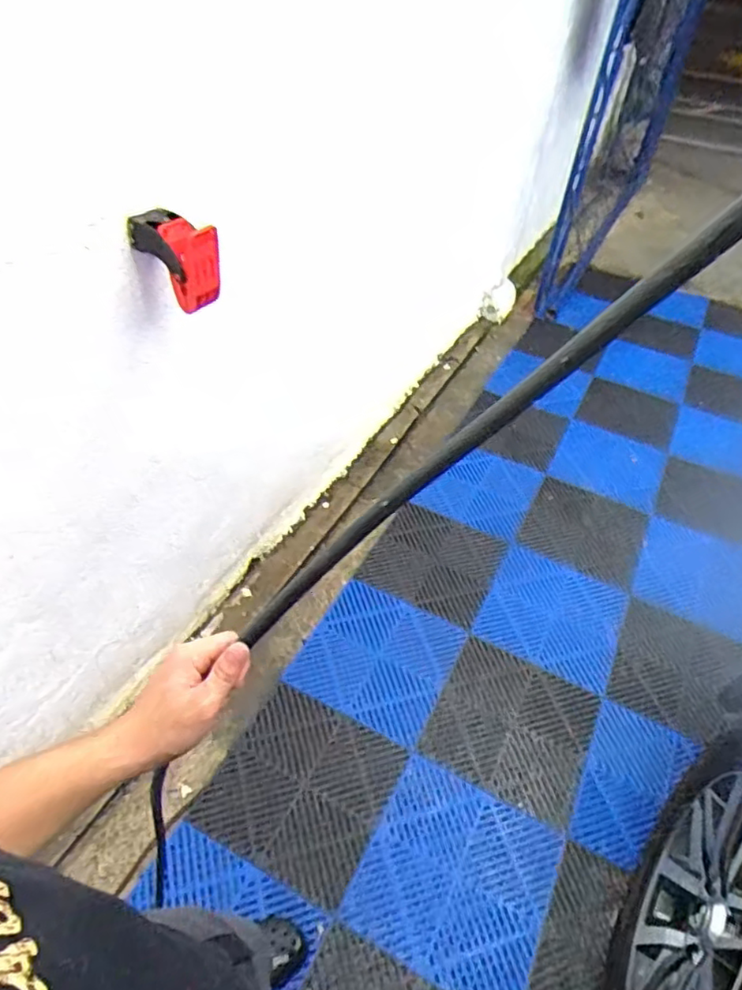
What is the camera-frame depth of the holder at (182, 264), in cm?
103.8
